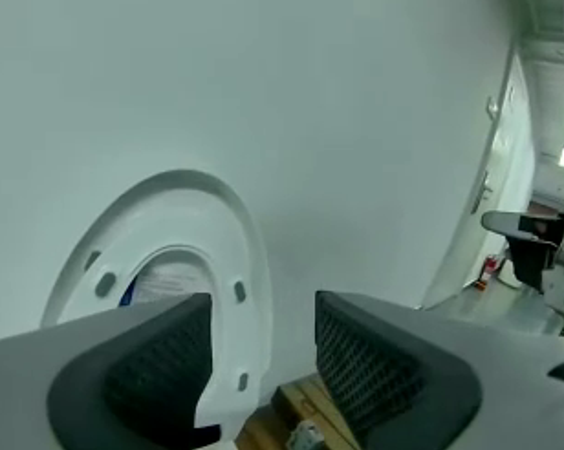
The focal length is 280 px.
Operator: Give the pixel coordinates of the raised seat.
Robot: (162, 267)
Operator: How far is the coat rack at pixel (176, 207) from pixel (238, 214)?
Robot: Not in the image.
